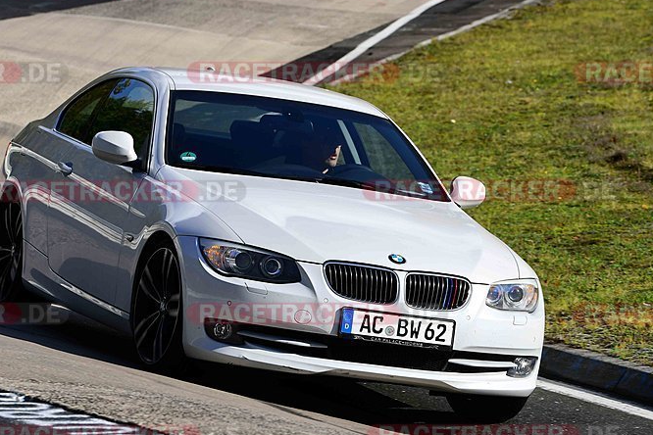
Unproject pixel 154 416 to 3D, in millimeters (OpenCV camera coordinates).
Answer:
(-694, 805, 11646)

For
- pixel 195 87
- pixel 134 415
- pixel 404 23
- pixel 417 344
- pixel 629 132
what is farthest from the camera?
pixel 404 23

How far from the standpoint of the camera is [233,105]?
1661 centimetres

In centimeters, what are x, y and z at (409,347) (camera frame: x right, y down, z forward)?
(39, 62, 1375)

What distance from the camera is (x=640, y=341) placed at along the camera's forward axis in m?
18.4

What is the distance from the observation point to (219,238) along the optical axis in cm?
1370

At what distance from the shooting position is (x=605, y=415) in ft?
51.4

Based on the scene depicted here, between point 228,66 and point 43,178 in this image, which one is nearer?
point 43,178

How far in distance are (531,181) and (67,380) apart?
62.0ft

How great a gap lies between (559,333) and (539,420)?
11.6 feet

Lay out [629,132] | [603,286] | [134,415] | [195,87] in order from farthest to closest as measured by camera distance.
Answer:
[629,132], [603,286], [195,87], [134,415]

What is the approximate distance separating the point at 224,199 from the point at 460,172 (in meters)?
17.9

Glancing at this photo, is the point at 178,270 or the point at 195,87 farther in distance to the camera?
the point at 195,87

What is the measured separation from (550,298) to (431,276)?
7.23 m

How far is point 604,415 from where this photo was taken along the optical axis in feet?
51.4

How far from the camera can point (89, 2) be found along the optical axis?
51164 millimetres

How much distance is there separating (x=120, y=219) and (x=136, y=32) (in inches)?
1167

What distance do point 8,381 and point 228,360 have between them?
144 centimetres

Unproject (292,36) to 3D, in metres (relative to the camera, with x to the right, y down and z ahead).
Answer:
(-0.54, -2.89, 46.18)

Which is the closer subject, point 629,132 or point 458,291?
point 458,291

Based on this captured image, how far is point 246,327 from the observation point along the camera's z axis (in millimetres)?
13647

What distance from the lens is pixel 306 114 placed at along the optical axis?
55.1 ft

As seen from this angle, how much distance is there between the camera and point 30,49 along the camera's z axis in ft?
136
